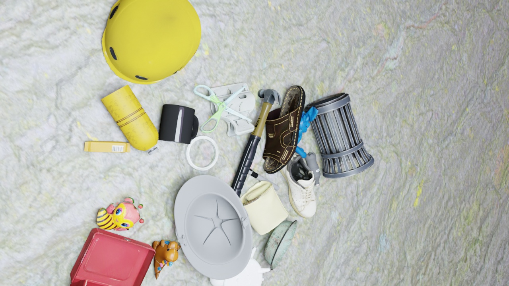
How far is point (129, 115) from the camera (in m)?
0.810
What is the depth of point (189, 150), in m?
0.963
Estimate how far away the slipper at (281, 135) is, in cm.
104.2
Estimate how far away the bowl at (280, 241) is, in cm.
106.1
